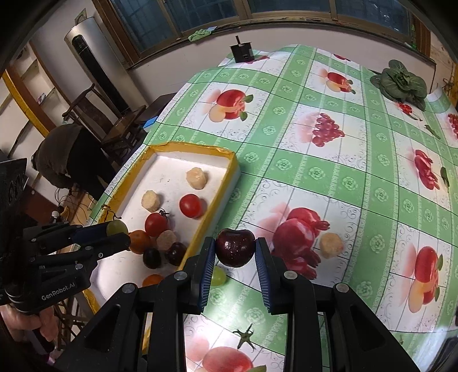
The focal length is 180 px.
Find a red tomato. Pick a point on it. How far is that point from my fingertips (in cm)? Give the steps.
Where the fingertips would meet: pixel (235, 245), depth ≈ 12.9 cm
Red tomato: pixel (189, 203), depth ≈ 21.9 cm
Ahead = object depth - fingertip depth = 21.9 - 12.9 = 9.0 cm
Right of the fingertips ≈ -5.6 cm
Down from the fingertips ≈ -2.9 cm
Total distance = √(ahead² + right² + down²) = √(9.0² + (-5.6)² + (-2.9)²) = 11.0 cm
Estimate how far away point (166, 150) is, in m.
0.284
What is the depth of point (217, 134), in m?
0.303
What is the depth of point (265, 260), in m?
0.092
